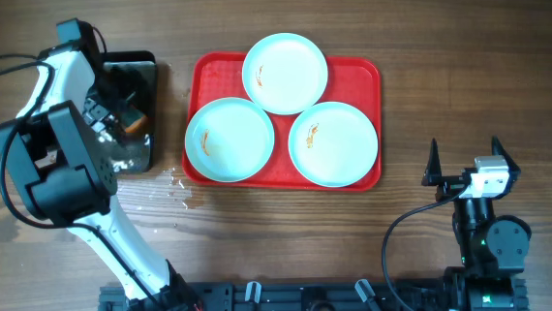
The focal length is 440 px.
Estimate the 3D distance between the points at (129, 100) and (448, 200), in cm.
61.6
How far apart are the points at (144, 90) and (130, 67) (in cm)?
6.3
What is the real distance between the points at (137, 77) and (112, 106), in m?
0.077
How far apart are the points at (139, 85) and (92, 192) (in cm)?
40.1
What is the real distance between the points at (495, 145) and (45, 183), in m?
0.657
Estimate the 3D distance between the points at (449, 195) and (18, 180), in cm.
59.7
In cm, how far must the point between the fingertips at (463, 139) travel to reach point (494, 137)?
4.8
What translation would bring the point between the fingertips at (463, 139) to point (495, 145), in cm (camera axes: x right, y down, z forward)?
4.6, 1.1, -1.7
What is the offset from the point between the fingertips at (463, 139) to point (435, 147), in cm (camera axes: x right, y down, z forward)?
-5.2, 1.4, -1.6
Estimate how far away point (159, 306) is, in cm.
68.1
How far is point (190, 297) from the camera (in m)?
0.732
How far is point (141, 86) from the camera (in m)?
0.877
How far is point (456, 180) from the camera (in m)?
0.687
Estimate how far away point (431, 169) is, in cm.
70.1
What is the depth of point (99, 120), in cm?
84.0
